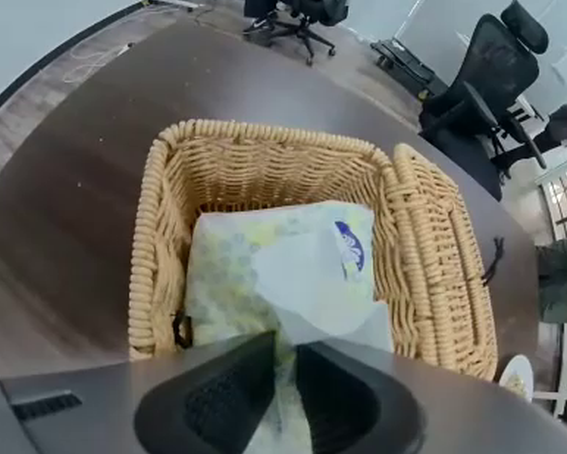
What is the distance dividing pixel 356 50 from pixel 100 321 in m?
2.800

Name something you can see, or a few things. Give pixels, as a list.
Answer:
- wicker holder [154, 254]
- tissue pack [265, 262]

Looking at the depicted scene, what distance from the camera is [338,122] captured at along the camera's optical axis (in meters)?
0.249

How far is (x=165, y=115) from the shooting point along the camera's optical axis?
0.625 ft

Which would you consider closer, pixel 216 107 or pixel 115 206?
pixel 115 206

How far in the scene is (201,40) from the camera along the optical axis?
246 mm

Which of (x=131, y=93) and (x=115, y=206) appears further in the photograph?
(x=131, y=93)

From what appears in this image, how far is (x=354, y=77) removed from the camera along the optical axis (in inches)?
66.42

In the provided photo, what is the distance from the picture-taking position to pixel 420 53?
1926 millimetres

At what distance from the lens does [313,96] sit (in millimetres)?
256

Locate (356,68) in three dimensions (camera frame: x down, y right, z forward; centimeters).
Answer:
(-149.5, 67.2, 176.0)

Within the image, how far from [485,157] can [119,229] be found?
5.033 feet

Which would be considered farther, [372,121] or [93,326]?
[372,121]

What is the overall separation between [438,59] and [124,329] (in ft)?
10.756

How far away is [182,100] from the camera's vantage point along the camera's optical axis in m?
0.202

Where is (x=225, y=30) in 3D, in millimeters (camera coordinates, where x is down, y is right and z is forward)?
(-1711, -517, 1525)

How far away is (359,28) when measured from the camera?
2019 mm

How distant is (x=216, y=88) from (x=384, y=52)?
2496mm
